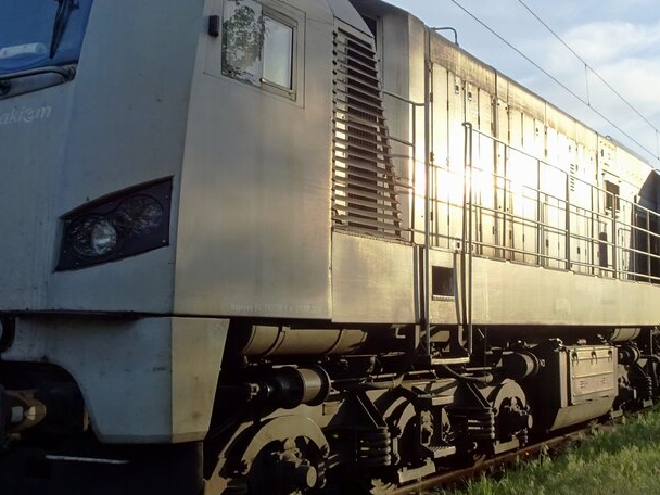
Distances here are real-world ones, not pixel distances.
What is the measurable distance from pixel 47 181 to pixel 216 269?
35.4 inches

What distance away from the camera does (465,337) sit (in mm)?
6970

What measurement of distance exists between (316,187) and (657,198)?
12.0 metres

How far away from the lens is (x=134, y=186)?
13.2ft

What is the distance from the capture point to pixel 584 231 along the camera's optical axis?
1126 cm

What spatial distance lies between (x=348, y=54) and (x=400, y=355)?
211 cm

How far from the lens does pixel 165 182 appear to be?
400 centimetres

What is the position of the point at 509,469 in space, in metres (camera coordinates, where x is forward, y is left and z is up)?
(8.35, -1.65, -2.05)

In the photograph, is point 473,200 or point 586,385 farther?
point 586,385

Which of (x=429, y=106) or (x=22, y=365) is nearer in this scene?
(x=22, y=365)

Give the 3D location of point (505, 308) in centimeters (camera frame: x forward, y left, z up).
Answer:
(737, -142, -50)

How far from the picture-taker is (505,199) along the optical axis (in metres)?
8.30

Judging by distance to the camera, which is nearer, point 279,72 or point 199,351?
point 199,351

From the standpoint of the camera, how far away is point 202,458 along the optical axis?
4174 millimetres

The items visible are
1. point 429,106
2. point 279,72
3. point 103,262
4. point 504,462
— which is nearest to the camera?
point 103,262

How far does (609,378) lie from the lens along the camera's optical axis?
10.4m

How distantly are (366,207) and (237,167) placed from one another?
1288 millimetres

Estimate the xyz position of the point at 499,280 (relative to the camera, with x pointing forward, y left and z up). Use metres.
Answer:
(7.29, -1.36, -0.27)

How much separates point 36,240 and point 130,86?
0.85 m

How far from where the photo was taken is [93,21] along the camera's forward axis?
4293mm

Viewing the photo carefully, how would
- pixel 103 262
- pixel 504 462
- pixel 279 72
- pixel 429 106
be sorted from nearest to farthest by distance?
pixel 103 262 < pixel 279 72 < pixel 429 106 < pixel 504 462

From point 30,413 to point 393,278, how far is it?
2499 mm

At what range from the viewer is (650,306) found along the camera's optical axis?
12.3 m
